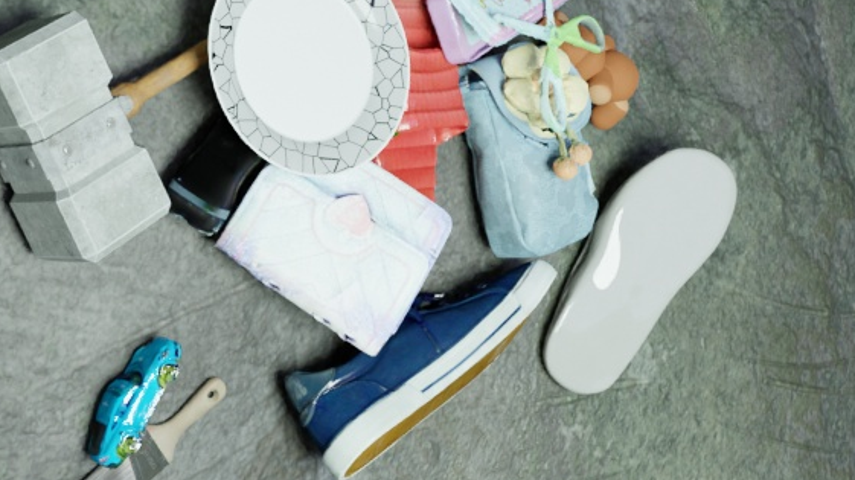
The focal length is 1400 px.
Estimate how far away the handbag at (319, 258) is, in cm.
111.8
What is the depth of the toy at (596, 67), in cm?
134.3
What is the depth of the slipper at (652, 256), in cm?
136.6
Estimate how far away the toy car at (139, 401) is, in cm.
105.3
